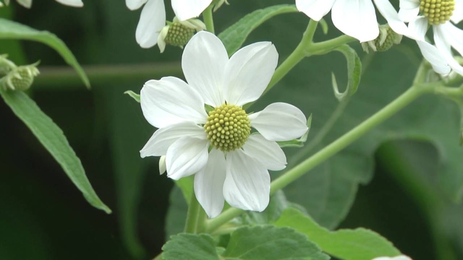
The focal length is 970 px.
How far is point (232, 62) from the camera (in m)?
0.250
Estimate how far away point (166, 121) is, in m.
0.246
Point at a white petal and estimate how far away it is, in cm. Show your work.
Position in the image: (205, 66)
Edge pixels: (200, 31), (212, 105)
Span in pixels = sqrt((212 - 200)^2 + (105 - 31)^2) = 75 px
Physical span ≈ 1.9 cm
Distance = focal length * physical span / span in pixels = 970 * 1.9 / 75 = 24.6 cm
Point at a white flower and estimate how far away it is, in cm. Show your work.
Position in the image: (222, 124)
Edge pixels: (200, 32), (239, 207)
Span in pixels = sqrt((239 - 200)^2 + (207 - 32)^2) = 179 px
Physical span ≈ 4.7 cm
Distance = focal length * physical span / span in pixels = 970 * 4.7 / 179 = 25.5 cm
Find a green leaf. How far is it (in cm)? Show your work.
Position in the image: (250, 25)
Edge pixels: (223, 42), (292, 4)
Span in pixels = sqrt((292 - 223)^2 + (42 - 4)^2) = 79 px
Physical span ≈ 2.2 cm
Distance = focal length * physical span / span in pixels = 970 * 2.2 / 79 = 27.0 cm
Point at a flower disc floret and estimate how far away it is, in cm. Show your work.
Position in the image: (228, 127)
Edge pixels: (223, 151), (232, 104)
Span in pixels = sqrt((232 - 223)^2 + (151 - 104)^2) = 48 px
Physical span ≈ 1.3 cm
Distance = focal length * physical span / span in pixels = 970 * 1.3 / 48 = 26.3 cm
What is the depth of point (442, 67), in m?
0.256
